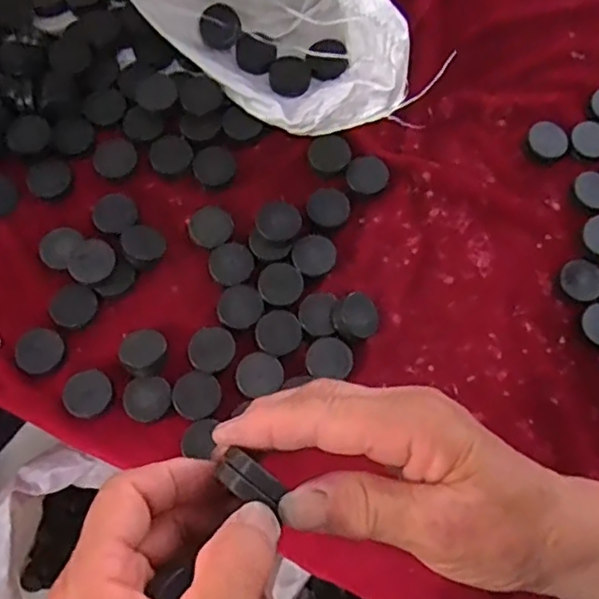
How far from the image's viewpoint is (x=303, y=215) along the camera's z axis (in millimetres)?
468

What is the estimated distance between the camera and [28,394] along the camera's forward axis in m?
0.433

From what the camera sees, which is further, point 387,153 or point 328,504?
point 387,153

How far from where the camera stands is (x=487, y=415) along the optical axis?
0.449 meters

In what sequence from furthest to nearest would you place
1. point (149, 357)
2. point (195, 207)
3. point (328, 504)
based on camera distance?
point (195, 207) > point (149, 357) > point (328, 504)

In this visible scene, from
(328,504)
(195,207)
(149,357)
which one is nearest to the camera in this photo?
(328,504)

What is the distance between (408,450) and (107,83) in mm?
394

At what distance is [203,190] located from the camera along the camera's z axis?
1.590 ft

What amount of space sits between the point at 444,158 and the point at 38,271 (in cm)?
32.7

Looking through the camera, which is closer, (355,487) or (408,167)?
(355,487)

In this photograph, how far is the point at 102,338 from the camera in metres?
0.448

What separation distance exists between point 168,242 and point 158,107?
107 mm

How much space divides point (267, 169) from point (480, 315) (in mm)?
199

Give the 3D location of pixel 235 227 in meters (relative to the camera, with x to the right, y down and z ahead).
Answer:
(-0.048, -0.055, 0.471)

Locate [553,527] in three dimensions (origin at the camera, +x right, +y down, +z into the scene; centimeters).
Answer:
(9.1, 8.1, 22.3)

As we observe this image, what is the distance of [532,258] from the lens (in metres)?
0.482

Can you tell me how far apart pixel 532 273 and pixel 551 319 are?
3.8cm

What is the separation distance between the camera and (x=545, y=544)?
221 millimetres

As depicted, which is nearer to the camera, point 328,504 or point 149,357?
point 328,504

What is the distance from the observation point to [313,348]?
44.8cm

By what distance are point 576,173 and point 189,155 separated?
0.307 meters

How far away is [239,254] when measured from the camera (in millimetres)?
464

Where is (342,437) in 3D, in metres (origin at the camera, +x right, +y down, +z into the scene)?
(0.016, 0.050, 0.228)
